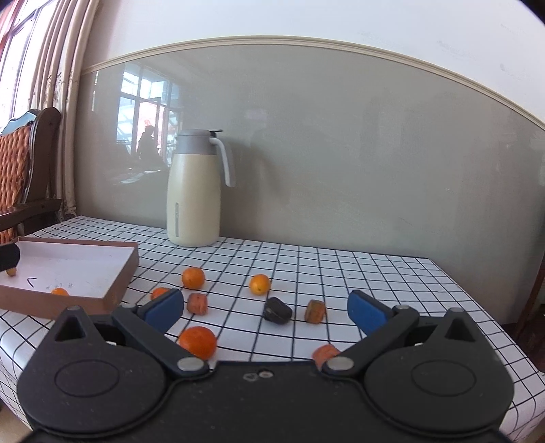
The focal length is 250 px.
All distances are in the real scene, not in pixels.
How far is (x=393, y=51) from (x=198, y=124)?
60.8 cm

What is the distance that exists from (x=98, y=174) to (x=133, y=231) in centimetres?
29.5

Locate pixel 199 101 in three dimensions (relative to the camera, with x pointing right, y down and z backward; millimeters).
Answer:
(-189, -367, -626)

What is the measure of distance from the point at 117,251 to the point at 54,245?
16.3 cm

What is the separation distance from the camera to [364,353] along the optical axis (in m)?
0.06

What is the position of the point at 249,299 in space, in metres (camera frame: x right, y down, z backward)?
(-0.029, 0.108, -0.397)

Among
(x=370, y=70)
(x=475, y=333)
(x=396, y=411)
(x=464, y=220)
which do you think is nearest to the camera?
(x=396, y=411)

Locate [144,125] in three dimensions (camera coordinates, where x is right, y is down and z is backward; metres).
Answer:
(-0.374, -0.326, -0.663)

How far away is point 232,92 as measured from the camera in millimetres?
610

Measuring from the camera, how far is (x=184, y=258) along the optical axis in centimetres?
52.5

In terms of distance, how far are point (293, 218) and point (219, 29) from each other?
2.032ft

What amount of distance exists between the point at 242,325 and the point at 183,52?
0.74 metres

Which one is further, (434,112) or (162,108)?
(162,108)

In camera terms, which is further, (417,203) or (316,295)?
(417,203)

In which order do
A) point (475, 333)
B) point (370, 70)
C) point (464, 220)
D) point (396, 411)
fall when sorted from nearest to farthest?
point (396, 411), point (475, 333), point (370, 70), point (464, 220)

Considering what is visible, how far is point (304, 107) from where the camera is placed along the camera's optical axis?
1.966 ft

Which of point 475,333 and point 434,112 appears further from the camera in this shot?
point 434,112

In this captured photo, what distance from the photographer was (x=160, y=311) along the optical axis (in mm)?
103

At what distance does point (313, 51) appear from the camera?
1.810ft

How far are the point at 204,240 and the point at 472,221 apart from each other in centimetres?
78.8

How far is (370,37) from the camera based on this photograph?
0.52m

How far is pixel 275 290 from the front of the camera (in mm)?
432

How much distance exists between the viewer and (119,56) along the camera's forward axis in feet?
2.00
